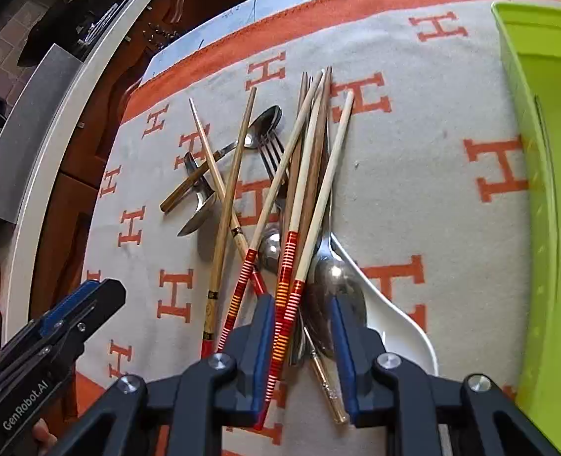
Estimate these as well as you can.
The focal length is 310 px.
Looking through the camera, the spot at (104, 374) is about 0.276 meters away.
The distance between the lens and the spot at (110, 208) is 0.355 meters.
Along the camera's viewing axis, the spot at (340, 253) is 0.178 meters out.
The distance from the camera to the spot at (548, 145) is 0.128 meters.
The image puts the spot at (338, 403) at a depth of 0.154 meters.
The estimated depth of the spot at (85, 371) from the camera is 0.300 meters.
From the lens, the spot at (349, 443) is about 0.143 meters away.
